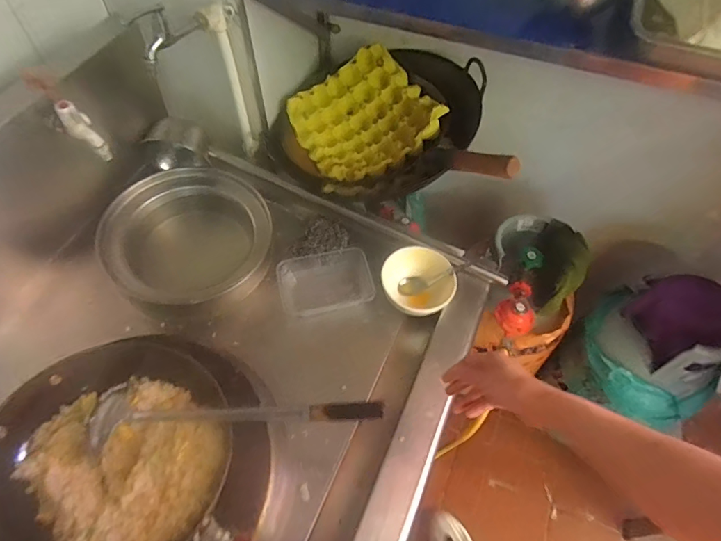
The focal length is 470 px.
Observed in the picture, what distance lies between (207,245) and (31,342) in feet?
1.132

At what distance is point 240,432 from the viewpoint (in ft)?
2.221

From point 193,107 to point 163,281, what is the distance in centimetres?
51.6

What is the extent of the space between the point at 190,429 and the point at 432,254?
0.498 metres

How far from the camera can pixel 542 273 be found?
1.063m

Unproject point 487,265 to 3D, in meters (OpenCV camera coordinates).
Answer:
(0.242, -0.009, 0.889)

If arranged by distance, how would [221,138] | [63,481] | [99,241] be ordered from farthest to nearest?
1. [221,138]
2. [99,241]
3. [63,481]

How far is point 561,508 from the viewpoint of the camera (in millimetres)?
1324

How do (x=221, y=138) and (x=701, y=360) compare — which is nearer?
(x=701, y=360)

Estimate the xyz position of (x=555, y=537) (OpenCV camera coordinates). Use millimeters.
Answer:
(547, 749, 1314)

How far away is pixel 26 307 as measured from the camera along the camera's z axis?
2.732ft

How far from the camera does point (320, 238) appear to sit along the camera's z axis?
918mm

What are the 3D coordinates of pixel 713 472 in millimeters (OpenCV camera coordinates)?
(282, 161, 374)

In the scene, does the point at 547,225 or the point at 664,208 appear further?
the point at 664,208

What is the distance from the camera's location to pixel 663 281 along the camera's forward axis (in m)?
1.034

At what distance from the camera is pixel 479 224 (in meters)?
1.436

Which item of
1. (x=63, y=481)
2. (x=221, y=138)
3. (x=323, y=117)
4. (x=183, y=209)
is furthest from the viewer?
(x=221, y=138)

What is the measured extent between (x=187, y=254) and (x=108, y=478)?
0.417m

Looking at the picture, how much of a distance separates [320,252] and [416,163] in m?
0.270

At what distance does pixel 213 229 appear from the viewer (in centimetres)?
94.1

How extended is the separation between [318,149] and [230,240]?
10.45 inches

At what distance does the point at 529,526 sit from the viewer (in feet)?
4.377

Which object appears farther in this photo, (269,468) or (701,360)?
(701,360)
